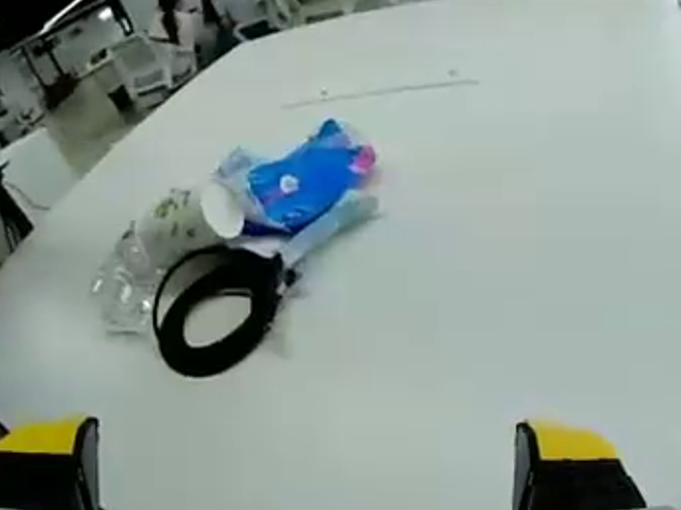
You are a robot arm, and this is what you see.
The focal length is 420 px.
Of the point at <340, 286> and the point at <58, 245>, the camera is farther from the point at <58, 245>.
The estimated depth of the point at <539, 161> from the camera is 0.350m.
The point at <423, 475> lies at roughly 0.196m from the camera.
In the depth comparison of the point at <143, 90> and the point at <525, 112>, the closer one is the point at <525, 112>.
